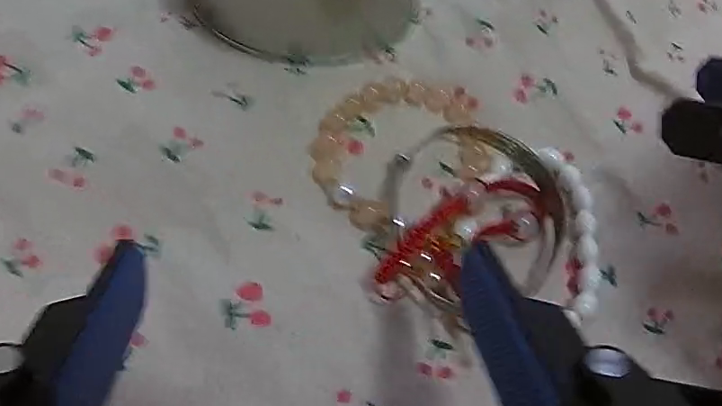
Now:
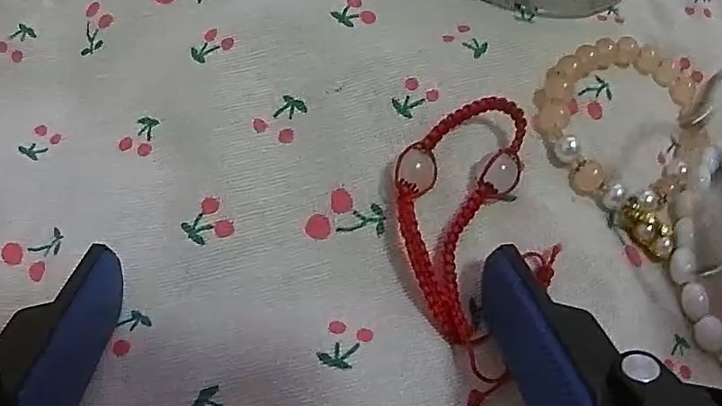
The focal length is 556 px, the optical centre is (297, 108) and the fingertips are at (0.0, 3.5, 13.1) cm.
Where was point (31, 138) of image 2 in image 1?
out of view
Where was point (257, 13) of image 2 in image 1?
[62, 90]
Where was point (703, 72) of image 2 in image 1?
[480, 99]
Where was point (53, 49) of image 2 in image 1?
out of view
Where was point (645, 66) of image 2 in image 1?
[416, 101]
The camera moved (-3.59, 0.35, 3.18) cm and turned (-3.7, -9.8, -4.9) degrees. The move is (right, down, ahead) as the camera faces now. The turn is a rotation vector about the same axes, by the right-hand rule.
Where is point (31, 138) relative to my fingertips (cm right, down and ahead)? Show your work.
Same point in image 1: out of view, so can't triangulate
Estimated depth ≈ 14.5 cm
Right of the camera ≈ -7.6 cm
Down from the camera ≈ 0.8 cm
Offset = (right, down, depth) − fingertips = (-7.6, 0.8, 14.5) − (0.0, 3.5, 13.1) = (-7.6, -2.7, 1.4) cm
Would the fingertips close on that exact spot? no
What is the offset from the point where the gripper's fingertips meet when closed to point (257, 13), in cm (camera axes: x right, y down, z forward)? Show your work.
Same point in image 1: (62, 90)
Lens distortion: too large to triangulate
Estimated depth ≈ 15.8 cm
Right of the camera = (x − centre x) × depth ÷ focal length = (257 − 297) × 15.8 ÷ 556 = -1.1 cm
Down from the camera = (y − centre y) × depth ÷ focal length = (13 − 108) × 15.8 ÷ 556 = -2.7 cm
Offset = (right, down, depth) − fingertips = (-1.1, -2.7, 15.8) − (0.0, 3.5, 13.1) = (-1.1, -6.2, 2.7) cm
Would the fingertips close on that exact spot? no
